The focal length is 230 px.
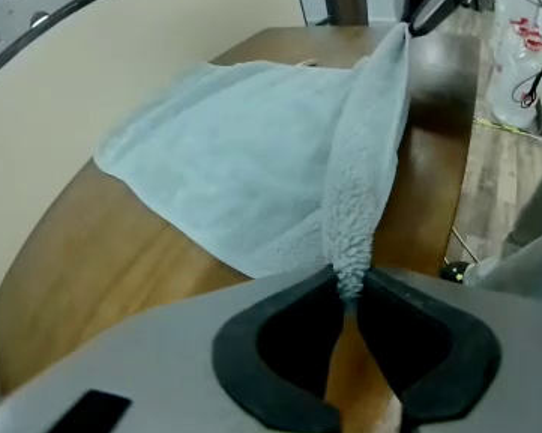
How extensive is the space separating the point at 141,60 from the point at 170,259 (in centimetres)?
44.4

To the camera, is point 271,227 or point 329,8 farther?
point 329,8

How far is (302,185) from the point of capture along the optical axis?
202mm

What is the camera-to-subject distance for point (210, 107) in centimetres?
34.1

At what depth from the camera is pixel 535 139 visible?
24.55 inches

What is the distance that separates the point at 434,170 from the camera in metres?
0.156

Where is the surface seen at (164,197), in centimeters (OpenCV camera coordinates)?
(-12.4, -1.8, 27.0)

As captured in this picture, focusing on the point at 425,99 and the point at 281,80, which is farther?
the point at 281,80

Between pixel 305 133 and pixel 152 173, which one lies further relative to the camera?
pixel 152 173

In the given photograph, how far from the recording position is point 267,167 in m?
0.229

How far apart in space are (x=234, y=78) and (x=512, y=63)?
133.7 cm

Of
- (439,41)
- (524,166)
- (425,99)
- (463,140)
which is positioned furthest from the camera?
(524,166)

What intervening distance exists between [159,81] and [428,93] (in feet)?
1.781

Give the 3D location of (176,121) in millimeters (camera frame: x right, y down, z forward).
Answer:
(-162, -146, 357)

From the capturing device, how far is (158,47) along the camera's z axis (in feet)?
1.364

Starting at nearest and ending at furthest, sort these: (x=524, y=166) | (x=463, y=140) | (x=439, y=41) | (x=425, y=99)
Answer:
(x=463, y=140), (x=425, y=99), (x=439, y=41), (x=524, y=166)

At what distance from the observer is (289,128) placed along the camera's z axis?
0.810ft

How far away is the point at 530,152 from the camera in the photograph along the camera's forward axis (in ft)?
2.043

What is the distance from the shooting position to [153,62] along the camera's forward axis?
1.410ft

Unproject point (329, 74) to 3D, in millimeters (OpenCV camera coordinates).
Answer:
(76, -206, 280)

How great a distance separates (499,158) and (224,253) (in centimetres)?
125.0

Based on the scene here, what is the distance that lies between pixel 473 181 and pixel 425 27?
3.085 feet

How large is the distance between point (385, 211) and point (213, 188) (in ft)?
0.555
